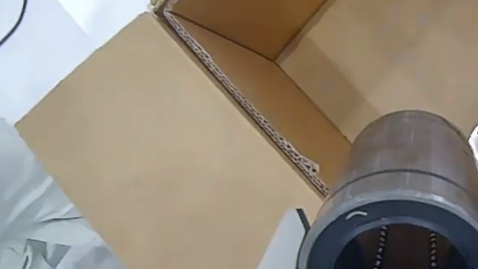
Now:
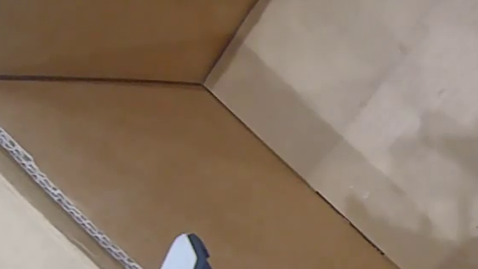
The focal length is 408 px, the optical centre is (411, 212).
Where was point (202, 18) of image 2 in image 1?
[287, 13]
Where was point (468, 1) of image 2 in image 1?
[452, 16]
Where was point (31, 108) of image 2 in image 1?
[203, 38]
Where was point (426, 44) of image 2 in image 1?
[424, 41]
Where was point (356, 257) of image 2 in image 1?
hidden
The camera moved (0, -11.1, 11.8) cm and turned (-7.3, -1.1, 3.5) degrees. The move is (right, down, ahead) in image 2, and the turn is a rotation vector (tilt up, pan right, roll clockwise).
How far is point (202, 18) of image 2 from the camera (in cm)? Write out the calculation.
In image 1: (287, 13)
Lens distortion: small
With the camera's turn undone = (287, 13) rotated by (7.3, 1.1, -3.5) degrees = (272, -46)
Shift in x = 272 - 202 = 70 px
Pixels from centre = 272 - 411 = -139 px
Depth = (focal length × move right - pixels from centre × move ahead) / shift = (408 × 0 - (-139) × 11.8) / 70 = (0 - (-1640.2)) / 70 = 1640.2 / 70 = 23.4 cm
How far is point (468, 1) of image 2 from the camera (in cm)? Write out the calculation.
In image 1: (452, 16)
Lens distortion: small
With the camera's turn undone = (452, 16) rotated by (7.3, 1.1, -3.5) degrees = (449, -56)
Shift in y = -56 - 1 = -57 px
Pixels from centre = -56 - 212 = -268 px
Depth = (focal length × move down - pixels from centre × move ahead) / shift = (408 × (-11.1) - (-268) × 11.8) / (-57) = (-4528.8 - (-3162.4)) / (-57) = -1366.4 / (-57) = 24.0 cm
